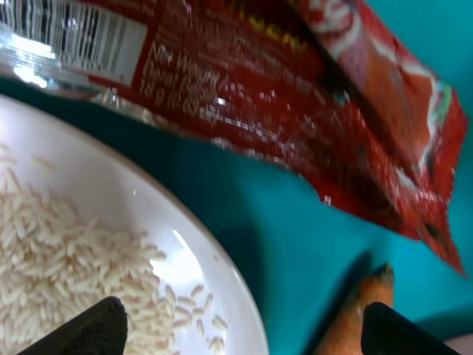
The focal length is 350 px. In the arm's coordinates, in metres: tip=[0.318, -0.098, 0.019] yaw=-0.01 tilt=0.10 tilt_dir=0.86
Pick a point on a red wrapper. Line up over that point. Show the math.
Red wrapper: pixel (248, 99)
Where the gripper would land: (238, 269)
Error right in the image ≈ 0.001 m
Error up in the image ≈ 0.057 m
Image right, in the arm's axes = (cos(yaw), sin(yaw)) = (cos(-0.01), sin(-0.01)) = (1.000, -0.010)
Image up, in the arm's axes = (-sin(yaw), cos(yaw)) = (0.010, 1.000)
Move = error right × image right + error up × image up = 0.001 × (1.000, -0.010) + 0.057 × (0.010, 1.000) = (0.002, 0.057) m
Target = tip + move = (0.318, -0.098) + (0.002, 0.057) = (0.320, -0.041) m
Distance to move = √(0.002² + 0.057²) = 0.057 m
Lined up before the move (within 0.02 m)? 0.057 ≥ 0.02, so no
